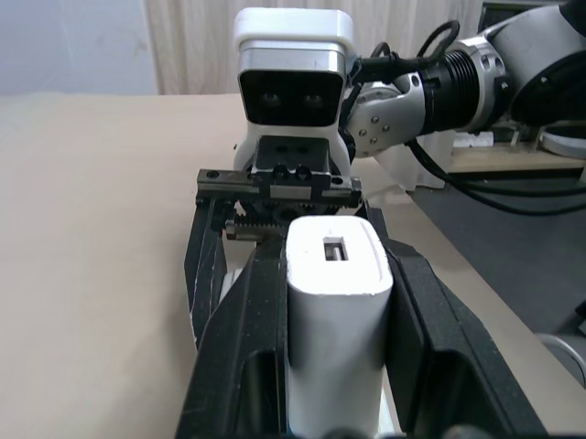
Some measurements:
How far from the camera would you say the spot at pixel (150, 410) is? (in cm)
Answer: About 14.7 centimeters.
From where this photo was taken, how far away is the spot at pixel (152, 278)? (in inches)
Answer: About 8.4 inches.
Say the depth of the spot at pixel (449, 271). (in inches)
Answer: About 9.2 inches.
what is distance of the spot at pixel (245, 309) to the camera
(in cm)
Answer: About 6.6 centimeters.
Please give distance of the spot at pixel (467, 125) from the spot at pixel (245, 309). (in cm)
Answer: About 26.2 centimeters.
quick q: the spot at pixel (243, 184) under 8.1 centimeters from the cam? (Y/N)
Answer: N.
